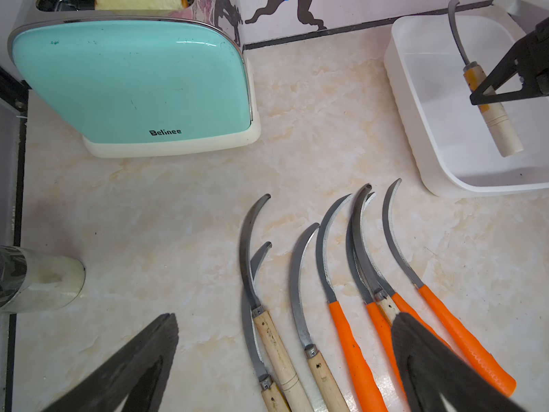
Measured along the approach axis, the fingertips are short of the wooden handle @ (287, 376) by 0.093 metres.
Centering the claw on the mint toaster means moving it 0.153 metres to the left and 0.083 metres up.
Measured from the fingertips in the gripper frame, the orange-handled sickle @ (488, 368) lies 0.269 metres to the right, 0.234 metres down and 0.111 metres forward.
The off-center distance of the wooden handle @ (287, 376) from the gripper centerline is 0.007 metres to the right.
To bring the jaws onto the wooden handle @ (287, 376) vertically in the wrist view, the gripper should travel 0.216 metres down.
Measured along the approach axis, the fingertips are short of the mint toaster by 0.225 metres.
